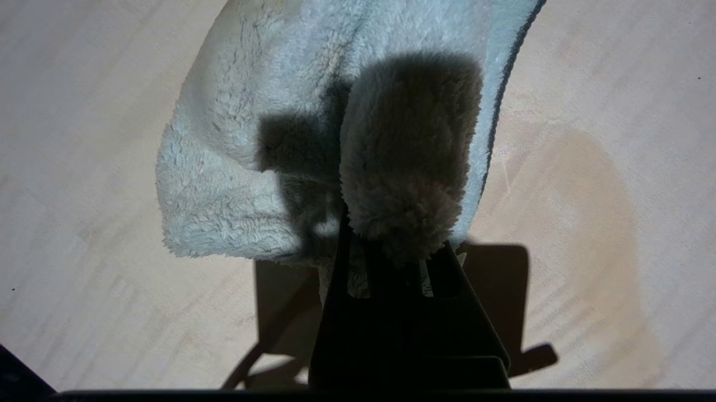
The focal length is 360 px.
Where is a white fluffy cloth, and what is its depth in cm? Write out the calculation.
Pixel: (254, 148)
Opposite edges: (164, 132), (493, 132)
Size in the image = 493 − 164 = 329 px
Actual size ≈ 11.9 cm
Depth = focal length × actual size ÷ size in the image = 360 × 11.9 ÷ 329 = 13.0 cm
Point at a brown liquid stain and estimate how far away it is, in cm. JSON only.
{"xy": [555, 204], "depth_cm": 13.9}
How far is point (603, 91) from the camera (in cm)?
13.4
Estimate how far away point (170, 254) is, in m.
0.152
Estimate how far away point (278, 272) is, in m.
0.150
